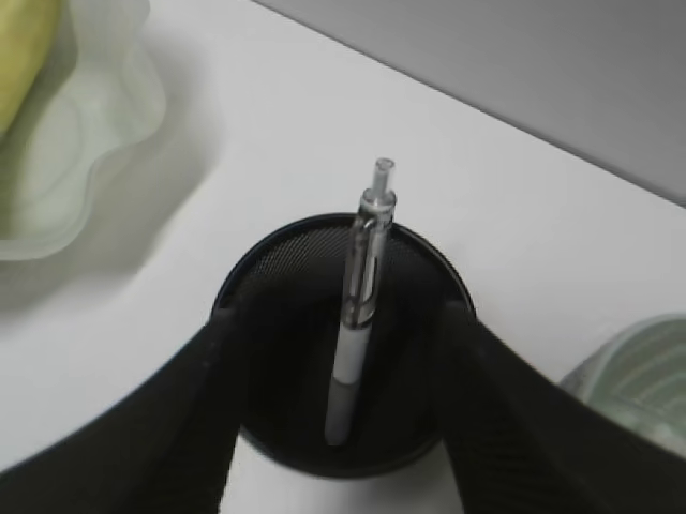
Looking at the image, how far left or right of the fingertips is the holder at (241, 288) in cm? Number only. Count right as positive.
-3.2
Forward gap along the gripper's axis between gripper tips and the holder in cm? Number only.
5.5
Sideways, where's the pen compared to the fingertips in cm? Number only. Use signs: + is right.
0.7
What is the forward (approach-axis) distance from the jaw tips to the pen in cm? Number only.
3.3
